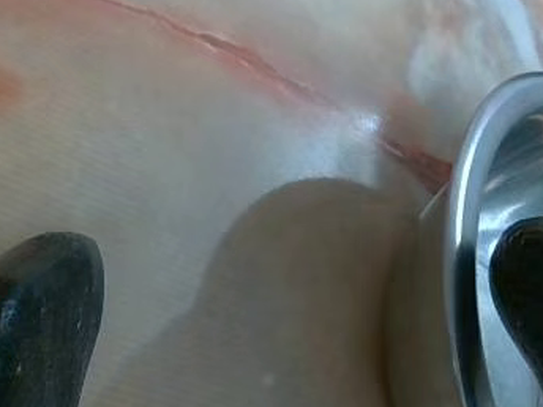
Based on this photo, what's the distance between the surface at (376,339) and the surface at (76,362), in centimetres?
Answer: ~7.9 centimetres
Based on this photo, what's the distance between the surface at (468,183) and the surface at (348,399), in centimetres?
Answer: ~5.3 centimetres
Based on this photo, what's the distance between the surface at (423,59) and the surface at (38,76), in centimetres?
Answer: ~12.0 centimetres
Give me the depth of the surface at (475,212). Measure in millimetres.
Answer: ~117 millimetres
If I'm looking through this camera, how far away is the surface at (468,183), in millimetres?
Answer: ~118 millimetres
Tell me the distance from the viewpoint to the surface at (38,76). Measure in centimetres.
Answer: ~11.4 centimetres
